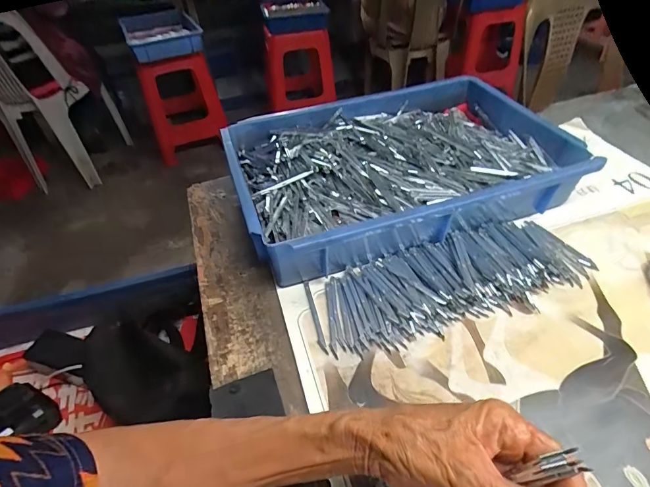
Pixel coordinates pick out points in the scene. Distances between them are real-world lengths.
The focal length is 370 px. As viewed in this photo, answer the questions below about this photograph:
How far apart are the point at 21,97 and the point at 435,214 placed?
2.494 meters

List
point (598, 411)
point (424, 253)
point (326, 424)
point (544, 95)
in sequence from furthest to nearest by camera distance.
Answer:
point (544, 95) → point (424, 253) → point (598, 411) → point (326, 424)

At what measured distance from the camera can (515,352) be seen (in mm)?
360

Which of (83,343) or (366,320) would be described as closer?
(366,320)

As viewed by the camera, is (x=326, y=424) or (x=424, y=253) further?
(x=424, y=253)

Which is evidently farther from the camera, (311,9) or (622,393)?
(311,9)

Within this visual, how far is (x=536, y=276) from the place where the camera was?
408mm

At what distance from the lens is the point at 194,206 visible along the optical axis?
21.64 inches

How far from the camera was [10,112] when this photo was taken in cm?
205.1

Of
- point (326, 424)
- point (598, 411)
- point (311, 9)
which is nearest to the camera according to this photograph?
point (326, 424)

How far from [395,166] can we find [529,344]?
0.274 m

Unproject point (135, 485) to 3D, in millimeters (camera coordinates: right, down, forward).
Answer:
(-129, 165, 254)

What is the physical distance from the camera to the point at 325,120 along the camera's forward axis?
0.581 meters

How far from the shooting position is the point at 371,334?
0.374 meters

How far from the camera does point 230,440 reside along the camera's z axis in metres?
0.251

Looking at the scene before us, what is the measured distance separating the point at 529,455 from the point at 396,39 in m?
2.127

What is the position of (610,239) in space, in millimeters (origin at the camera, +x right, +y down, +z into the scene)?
(355, -5, 464)

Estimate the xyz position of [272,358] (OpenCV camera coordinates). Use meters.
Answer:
(-0.052, 0.114, 0.370)

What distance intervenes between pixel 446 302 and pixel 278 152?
0.307 meters

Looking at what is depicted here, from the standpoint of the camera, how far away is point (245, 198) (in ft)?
1.443

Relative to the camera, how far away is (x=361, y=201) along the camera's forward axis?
1.656 ft

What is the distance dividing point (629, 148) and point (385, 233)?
475mm

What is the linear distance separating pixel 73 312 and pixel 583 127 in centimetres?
88.6
